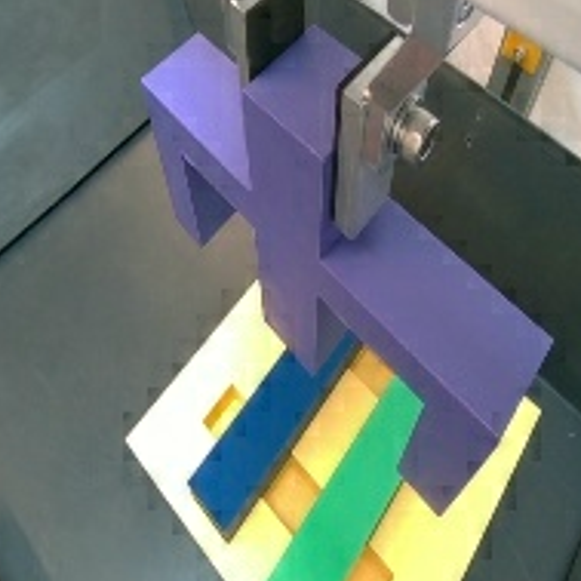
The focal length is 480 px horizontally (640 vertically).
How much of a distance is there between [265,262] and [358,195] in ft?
0.211

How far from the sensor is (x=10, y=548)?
38.4 centimetres

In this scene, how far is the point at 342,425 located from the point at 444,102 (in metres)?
0.215

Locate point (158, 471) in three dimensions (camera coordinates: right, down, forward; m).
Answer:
(-0.097, 0.100, 0.356)

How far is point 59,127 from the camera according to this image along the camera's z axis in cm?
50.8

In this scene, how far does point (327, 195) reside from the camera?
5.31 inches

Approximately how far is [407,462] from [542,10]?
0.476ft

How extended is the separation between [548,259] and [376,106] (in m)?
0.347

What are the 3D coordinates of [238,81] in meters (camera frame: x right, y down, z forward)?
(-0.020, -0.062, 0.186)

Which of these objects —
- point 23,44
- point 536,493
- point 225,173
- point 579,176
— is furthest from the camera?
point 23,44

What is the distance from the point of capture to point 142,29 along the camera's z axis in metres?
0.549

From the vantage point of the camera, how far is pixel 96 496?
0.400 metres

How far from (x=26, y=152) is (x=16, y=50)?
79mm

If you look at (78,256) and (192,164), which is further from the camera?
(78,256)

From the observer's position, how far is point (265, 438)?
1.117 ft

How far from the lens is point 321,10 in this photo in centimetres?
43.9

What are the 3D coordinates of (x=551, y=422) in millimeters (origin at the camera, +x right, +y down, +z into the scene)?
(234, 89, 432)

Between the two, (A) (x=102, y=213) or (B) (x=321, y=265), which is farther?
(A) (x=102, y=213)

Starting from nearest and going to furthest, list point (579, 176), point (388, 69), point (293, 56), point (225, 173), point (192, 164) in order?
point (388, 69)
point (293, 56)
point (225, 173)
point (192, 164)
point (579, 176)

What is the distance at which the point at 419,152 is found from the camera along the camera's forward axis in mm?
111

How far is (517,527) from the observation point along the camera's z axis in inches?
15.69

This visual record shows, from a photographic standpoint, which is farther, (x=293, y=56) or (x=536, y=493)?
(x=536, y=493)

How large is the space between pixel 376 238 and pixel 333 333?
0.058 meters
